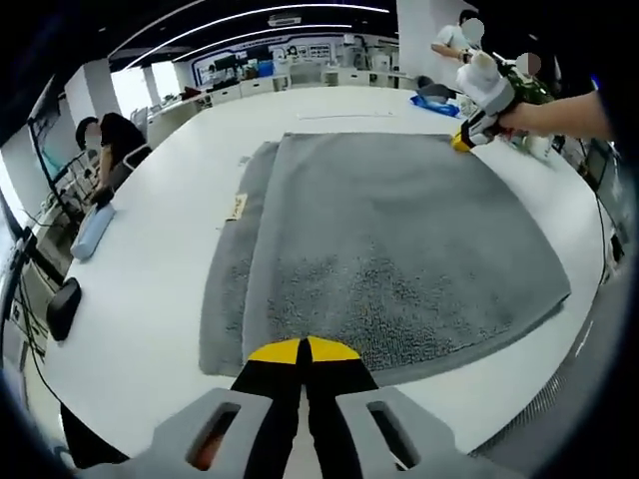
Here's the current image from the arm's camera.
point-to-point distance the white bench seen at (150, 299)–the spot at (473, 155): 496 mm
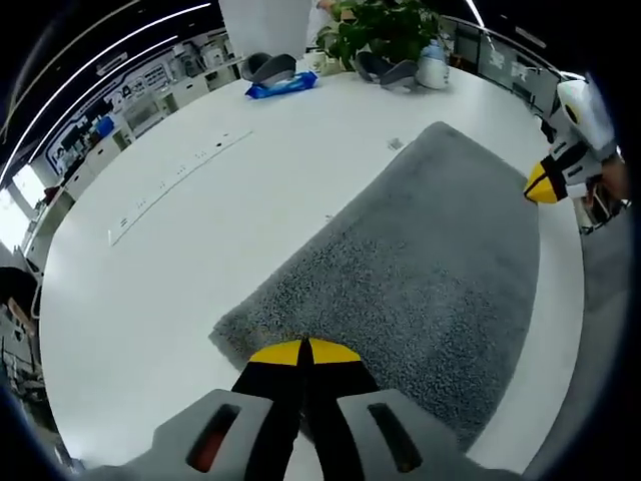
point-to-point distance the white table seen at (200, 230)–the spot at (379, 295): 178 mm
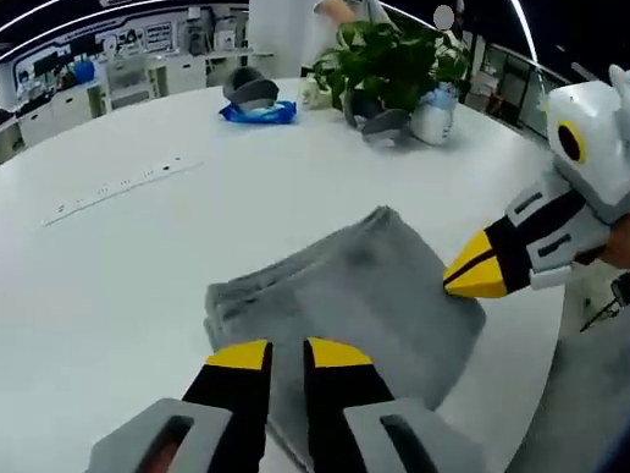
point-to-point distance the spot at (435, 168)–the blue packet seen at (258, 111): 399 mm
